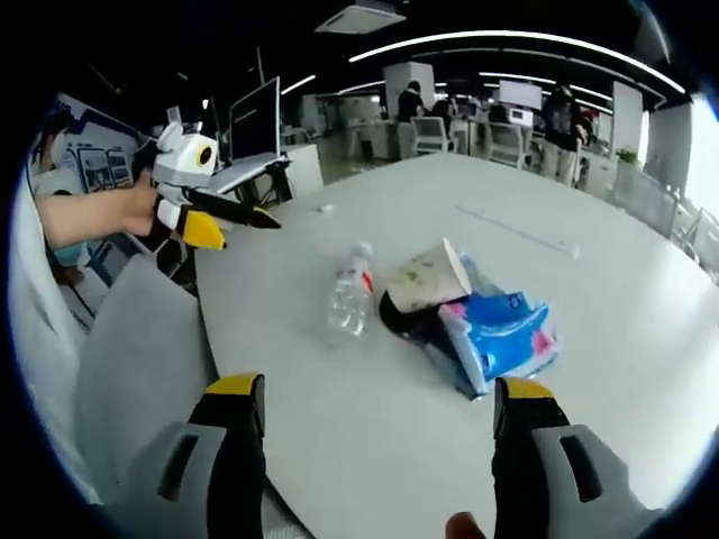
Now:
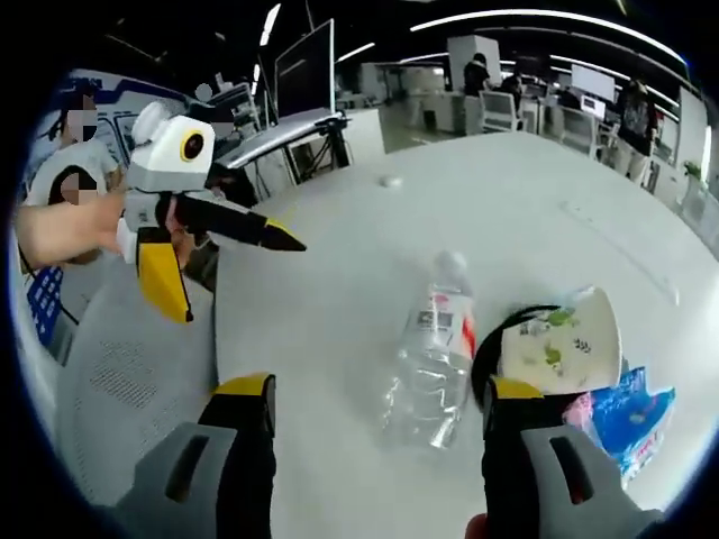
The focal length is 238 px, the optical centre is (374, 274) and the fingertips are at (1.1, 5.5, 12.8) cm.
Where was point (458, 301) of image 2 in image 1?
[360, 263]
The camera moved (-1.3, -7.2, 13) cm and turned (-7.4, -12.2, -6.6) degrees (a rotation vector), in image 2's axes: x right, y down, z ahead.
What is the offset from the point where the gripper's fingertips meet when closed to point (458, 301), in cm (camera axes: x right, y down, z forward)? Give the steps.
In image 1: (360, 263)
Lens distortion: small
Corrected for the turn = (360, 263) rotated by (7.4, 12.2, 6.6) degrees = (414, 233)
Disparity in y = 233 − 301 = -68 px
Pixels from centre = 233 − 274 = -41 px
Depth = (focal length × move down − pixels from centre × move ahead) / disparity = (238 × (-7.2) − (-41) × 13) / (-68) = (-1713.6 − (-533)) / (-68) = -1180.6 / (-68) = 17.4 cm
Right of the camera ≈ 6.4 cm
Down from the camera ≈ 2.1 cm
Offset = (right, down, depth) − fingertips = (6.4, 2.1, 17.4) − (1.1, 5.5, 12.8) = (5.3, -3.4, 4.6) cm
Between the fingers? no
